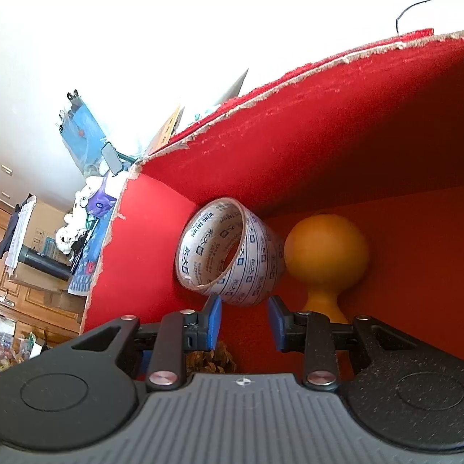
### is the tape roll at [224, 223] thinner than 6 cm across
No.

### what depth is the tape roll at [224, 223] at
Approximately 25.6 cm.

